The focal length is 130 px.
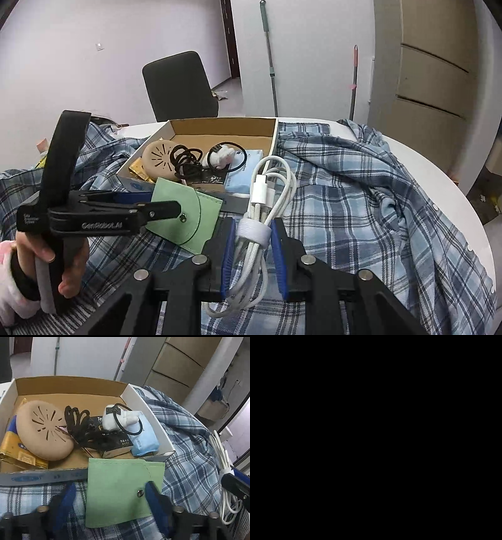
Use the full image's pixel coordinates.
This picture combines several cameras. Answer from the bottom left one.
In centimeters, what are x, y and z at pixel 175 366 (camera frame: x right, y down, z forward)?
(41.3, -56.6, 86.2)

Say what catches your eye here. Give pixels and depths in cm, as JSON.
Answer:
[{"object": "shallow cardboard box", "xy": [72, 384], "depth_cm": 22.2}, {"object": "white plush", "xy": [109, 421], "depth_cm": 16.7}, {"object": "green snap pouch", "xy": [118, 490], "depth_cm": 11.6}, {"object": "blue tissue pack", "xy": [144, 441], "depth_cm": 18.9}]

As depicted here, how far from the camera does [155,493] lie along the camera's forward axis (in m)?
0.10

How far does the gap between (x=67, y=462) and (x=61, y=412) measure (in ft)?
0.22

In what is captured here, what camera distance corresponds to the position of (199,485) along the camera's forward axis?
0.21 metres

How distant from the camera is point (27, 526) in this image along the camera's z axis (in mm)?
45

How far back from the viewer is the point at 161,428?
8.10 inches

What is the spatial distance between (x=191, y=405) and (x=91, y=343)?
128.4 cm

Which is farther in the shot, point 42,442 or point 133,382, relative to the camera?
point 133,382

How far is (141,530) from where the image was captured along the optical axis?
125 mm

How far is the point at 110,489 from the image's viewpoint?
0.11 m

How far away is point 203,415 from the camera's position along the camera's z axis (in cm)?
163.6

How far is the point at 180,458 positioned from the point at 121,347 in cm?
125.4

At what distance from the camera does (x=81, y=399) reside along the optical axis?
23.5 centimetres

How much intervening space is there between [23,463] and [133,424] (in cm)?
14.5

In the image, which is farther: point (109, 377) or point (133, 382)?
point (109, 377)

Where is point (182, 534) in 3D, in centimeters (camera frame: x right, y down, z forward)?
(3.3, 5.0, 5.1)

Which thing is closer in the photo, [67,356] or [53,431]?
[53,431]
